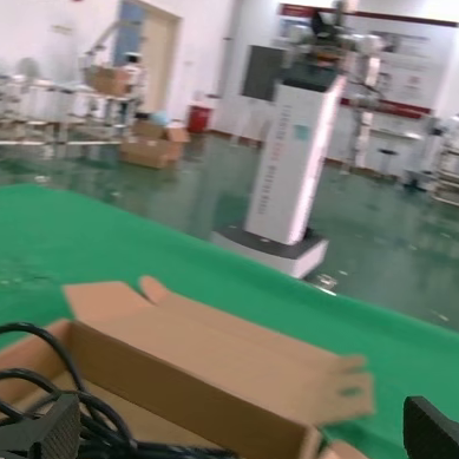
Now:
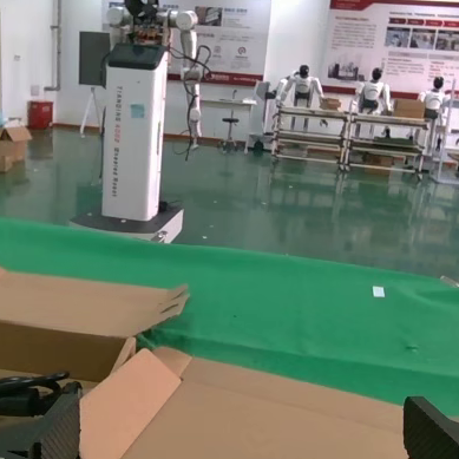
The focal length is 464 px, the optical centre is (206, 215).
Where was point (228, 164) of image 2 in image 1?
[377, 198]
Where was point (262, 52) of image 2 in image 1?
[437, 85]
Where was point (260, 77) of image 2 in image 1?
[429, 110]
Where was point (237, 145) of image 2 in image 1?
[390, 179]
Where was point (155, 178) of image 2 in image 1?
[304, 203]
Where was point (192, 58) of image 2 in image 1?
[368, 85]
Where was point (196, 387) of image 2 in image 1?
out of view
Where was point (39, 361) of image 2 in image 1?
[201, 421]
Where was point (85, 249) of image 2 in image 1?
[246, 282]
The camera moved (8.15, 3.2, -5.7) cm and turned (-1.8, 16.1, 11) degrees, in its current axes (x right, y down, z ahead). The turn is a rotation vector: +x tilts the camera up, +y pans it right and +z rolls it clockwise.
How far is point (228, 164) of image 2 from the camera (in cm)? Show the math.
In image 1: (377, 198)
Lens distortion: small
With the camera's turn undone = (377, 198) rotated by (1.8, -16.1, -11) degrees = (233, 166)
Parallax in x = 233 − 228 = 5 px, too small to triangulate
Depth by eye ≈ 563.5 cm
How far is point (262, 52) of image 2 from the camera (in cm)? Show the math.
In image 1: (437, 85)
Lens distortion: small
With the camera's turn undone = (437, 85) rotated by (1.8, -16.1, -11) degrees = (266, 54)
Parallax in x = 266 − 262 = 4 px, too small to triangulate
Depth by eye ≈ 636.8 cm
